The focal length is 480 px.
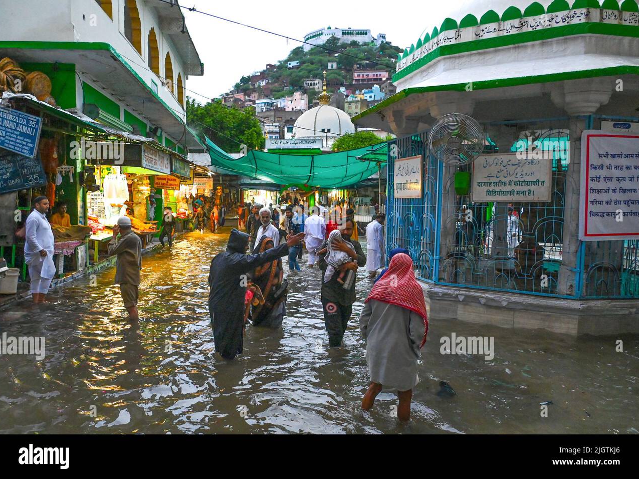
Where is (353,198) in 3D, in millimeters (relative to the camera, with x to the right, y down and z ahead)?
(2099, -2551, 30032)

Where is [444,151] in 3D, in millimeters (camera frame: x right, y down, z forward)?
(1765, -1244, 6802)

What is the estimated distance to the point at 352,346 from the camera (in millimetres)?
6035

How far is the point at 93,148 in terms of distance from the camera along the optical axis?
10.0 m

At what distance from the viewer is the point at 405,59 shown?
902 cm

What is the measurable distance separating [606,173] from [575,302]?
182 cm

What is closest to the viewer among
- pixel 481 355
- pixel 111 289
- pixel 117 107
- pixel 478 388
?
pixel 478 388

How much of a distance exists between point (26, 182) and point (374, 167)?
11.1 metres

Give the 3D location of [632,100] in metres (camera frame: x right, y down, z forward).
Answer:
(4.74, -2.09, 7.27)

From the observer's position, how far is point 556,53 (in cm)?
659

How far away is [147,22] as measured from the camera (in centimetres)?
1456

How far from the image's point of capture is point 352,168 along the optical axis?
53.0 feet

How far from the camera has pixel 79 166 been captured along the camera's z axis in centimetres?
970

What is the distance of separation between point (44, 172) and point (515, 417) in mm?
7920

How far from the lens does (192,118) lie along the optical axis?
37495 millimetres

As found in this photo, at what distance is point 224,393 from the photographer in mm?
4492

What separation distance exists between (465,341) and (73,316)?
5.52 meters

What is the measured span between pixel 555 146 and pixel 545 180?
3.56 meters

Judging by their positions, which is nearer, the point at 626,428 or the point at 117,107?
the point at 626,428

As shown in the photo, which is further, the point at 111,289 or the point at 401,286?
the point at 111,289

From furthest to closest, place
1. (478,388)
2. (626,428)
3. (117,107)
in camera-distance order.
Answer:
(117,107) > (478,388) > (626,428)

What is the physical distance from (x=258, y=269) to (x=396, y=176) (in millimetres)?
3715
